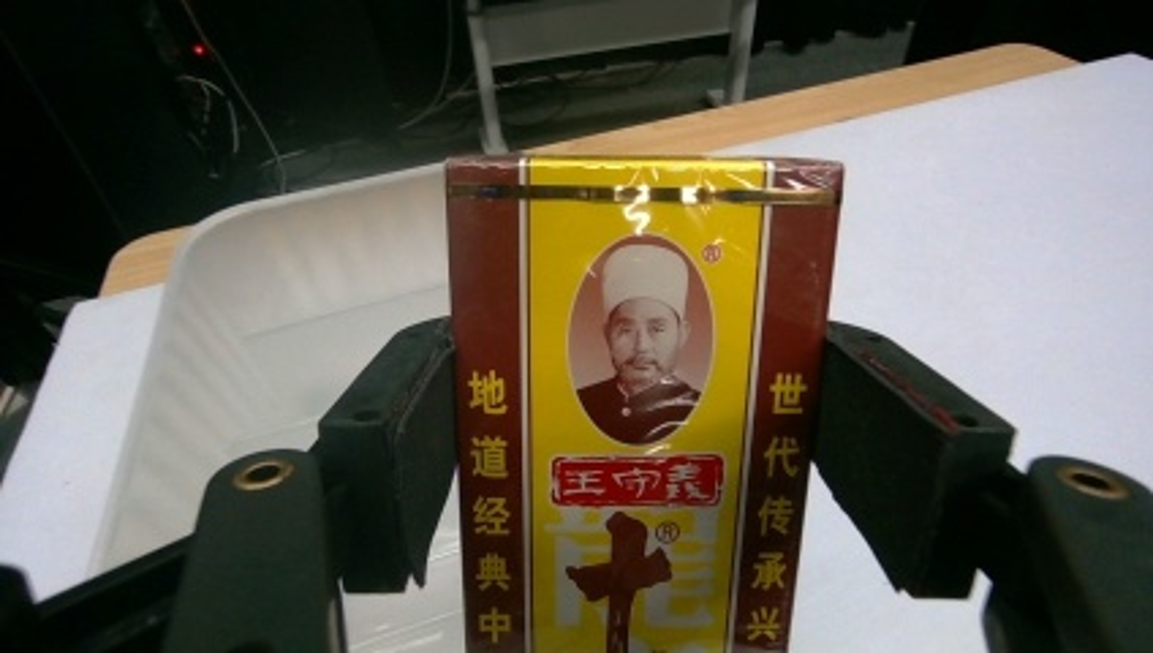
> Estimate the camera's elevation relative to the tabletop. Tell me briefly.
It's 21.7 centimetres up.
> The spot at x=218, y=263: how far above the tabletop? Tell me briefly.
It's 8.3 centimetres up.
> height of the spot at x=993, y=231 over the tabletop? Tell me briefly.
It's 0.0 centimetres up.
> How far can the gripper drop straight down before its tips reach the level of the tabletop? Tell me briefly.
The drop is 12.9 centimetres.
